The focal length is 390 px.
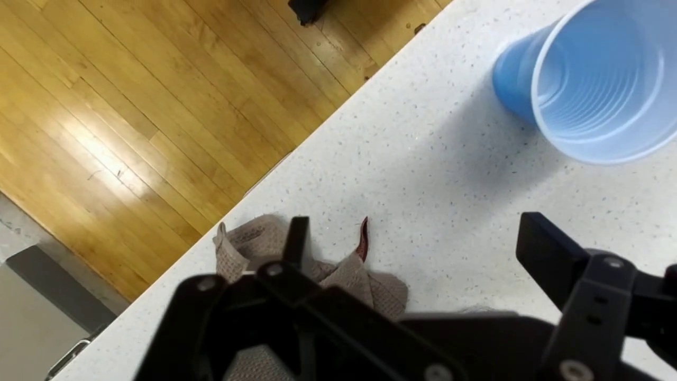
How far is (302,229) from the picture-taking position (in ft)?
0.472

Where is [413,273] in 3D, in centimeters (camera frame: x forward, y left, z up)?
(37.3, -6.9, -8.4)

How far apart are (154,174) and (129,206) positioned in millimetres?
156

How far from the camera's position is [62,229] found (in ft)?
4.491

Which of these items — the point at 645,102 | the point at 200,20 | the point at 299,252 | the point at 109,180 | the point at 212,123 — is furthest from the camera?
the point at 109,180

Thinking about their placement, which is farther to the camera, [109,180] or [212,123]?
[109,180]

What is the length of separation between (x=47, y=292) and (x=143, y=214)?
0.417m

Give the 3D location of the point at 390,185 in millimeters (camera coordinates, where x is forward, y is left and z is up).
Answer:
(349, -44, 1)

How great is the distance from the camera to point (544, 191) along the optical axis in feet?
1.118

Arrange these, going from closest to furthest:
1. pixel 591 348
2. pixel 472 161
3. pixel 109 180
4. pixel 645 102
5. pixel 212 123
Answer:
pixel 591 348 → pixel 645 102 → pixel 472 161 → pixel 212 123 → pixel 109 180

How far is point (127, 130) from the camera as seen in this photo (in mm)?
1247

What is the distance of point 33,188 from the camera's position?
1328mm

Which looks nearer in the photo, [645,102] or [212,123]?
[645,102]

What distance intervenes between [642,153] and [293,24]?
1054 millimetres

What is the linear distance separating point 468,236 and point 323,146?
0.517 feet

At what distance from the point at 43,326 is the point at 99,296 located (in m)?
0.206

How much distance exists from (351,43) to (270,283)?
1109 mm

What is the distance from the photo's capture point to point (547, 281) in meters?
0.140

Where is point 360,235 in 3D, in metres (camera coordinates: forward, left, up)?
(0.360, -0.018, -0.046)

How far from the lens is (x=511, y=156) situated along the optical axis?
334 mm

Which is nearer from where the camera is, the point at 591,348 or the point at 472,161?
the point at 591,348

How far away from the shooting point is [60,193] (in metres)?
1.327

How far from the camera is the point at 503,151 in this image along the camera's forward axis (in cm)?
33.3
